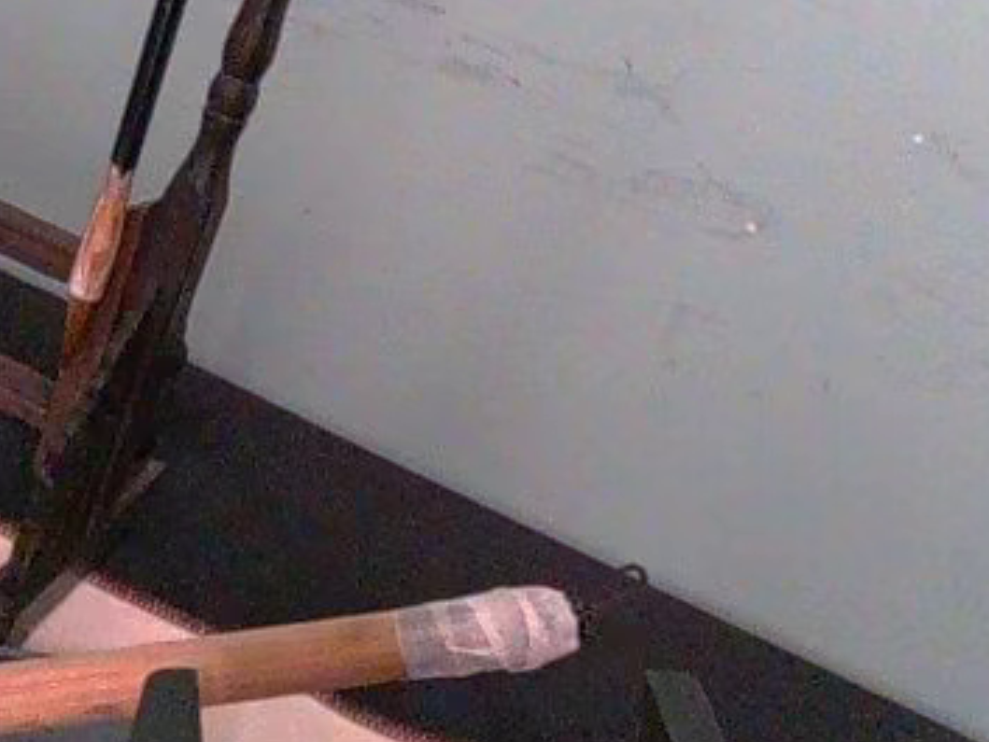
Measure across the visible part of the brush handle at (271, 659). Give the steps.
Actual size: about 1.2 cm
Edge pixels: (268, 629), (276, 696)
Size in pixels = sqrt((276 - 268)^2 + (696 - 629)^2) = 67 px
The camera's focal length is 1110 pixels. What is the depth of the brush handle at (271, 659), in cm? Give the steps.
Depth = focal length * actual size / size in pixels = 1110 * 1.2 / 67 = 19.9 cm
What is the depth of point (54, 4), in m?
0.460
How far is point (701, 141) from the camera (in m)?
0.409
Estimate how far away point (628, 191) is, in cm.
42.2
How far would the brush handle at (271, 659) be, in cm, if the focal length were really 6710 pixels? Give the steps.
Depth = focal length * actual size / size in pixels = 6710 * 1.2 / 67 = 120.2 cm
